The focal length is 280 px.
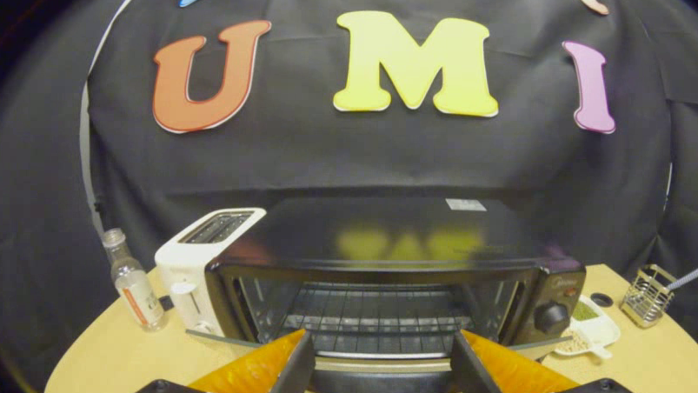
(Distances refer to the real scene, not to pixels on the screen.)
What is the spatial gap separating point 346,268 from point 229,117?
0.513 metres

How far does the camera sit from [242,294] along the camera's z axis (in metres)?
0.224

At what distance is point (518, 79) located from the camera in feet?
1.661

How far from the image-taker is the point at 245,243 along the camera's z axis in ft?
0.828

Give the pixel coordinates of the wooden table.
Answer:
[109, 364]

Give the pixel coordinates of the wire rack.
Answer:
(378, 316)

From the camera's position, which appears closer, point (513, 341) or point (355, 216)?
point (513, 341)

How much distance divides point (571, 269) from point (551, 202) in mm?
486

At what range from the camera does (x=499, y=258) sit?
7.81 inches

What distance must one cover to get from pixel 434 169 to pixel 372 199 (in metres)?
0.222

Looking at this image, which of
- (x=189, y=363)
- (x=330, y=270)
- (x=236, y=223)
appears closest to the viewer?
(x=330, y=270)

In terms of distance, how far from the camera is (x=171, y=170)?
0.564 metres

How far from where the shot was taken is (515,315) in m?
0.197

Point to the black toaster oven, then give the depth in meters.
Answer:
[387, 243], 0.241 meters

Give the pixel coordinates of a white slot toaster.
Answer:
(200, 268)

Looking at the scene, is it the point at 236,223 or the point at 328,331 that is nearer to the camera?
the point at 328,331

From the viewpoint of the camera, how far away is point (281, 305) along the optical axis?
31.0 cm

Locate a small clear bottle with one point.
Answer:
(133, 284)

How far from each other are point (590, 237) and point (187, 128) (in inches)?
42.62

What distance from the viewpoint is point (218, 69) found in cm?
53.0

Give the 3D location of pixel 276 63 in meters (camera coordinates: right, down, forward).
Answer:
(-0.167, -0.340, 0.534)

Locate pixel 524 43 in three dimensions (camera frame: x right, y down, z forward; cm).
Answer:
(40.3, -46.2, 48.1)

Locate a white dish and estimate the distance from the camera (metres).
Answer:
(595, 334), 0.248 metres
